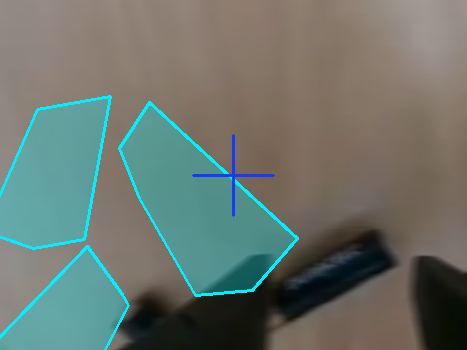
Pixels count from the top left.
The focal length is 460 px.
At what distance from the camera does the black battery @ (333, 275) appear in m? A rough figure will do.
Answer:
0.11 meters.
